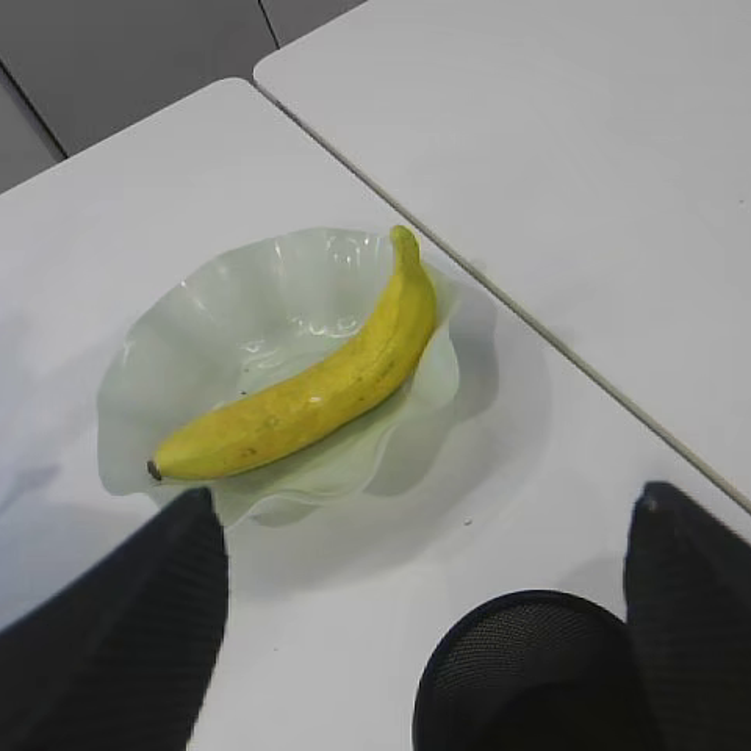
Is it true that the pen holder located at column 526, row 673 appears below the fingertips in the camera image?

Yes.

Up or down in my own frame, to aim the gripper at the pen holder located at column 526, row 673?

To aim directly at the pen holder located at column 526, row 673, the end effector must shift, in its own frame, down.

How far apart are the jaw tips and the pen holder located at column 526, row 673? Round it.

The gap between the jaw tips and the pen holder located at column 526, row 673 is about 9 in.

